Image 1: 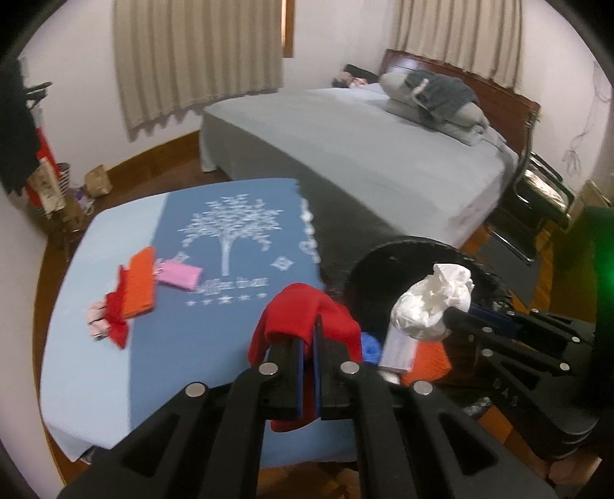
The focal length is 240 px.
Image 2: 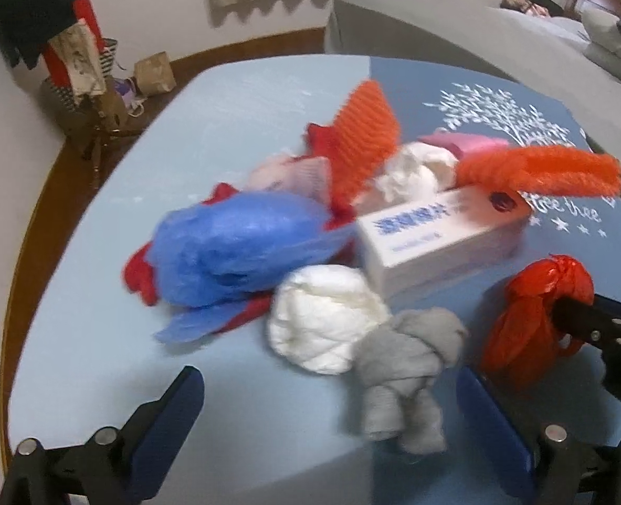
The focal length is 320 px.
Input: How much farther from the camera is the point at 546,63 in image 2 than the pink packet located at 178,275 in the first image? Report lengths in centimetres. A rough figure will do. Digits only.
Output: 32
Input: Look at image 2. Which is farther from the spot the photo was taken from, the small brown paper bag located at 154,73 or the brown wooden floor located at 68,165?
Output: small brown paper bag
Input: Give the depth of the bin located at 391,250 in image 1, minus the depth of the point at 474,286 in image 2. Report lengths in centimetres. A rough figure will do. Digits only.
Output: 22
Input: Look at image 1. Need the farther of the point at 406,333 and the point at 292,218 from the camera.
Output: point at 292,218
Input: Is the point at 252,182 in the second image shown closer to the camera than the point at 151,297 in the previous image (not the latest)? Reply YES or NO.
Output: YES.
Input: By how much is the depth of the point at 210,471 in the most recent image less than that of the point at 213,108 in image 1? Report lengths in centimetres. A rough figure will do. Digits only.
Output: 117
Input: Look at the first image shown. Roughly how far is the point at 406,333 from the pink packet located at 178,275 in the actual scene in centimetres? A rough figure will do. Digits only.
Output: 33
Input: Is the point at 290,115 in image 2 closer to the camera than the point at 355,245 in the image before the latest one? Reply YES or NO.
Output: YES.
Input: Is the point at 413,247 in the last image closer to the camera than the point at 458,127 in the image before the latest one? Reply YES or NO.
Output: YES.
